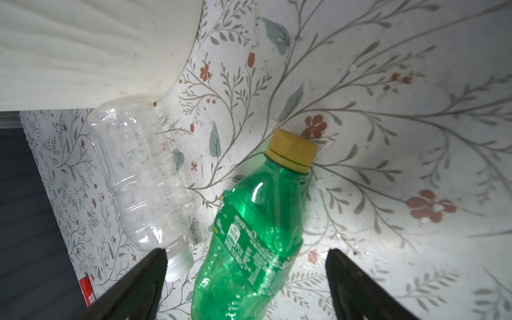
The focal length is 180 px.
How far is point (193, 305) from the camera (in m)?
0.15
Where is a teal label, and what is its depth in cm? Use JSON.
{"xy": [265, 268], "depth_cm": 10.9}
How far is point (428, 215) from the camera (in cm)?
10.1
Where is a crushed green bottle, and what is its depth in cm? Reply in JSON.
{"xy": [256, 240], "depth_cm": 11.3}
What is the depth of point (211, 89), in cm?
16.2
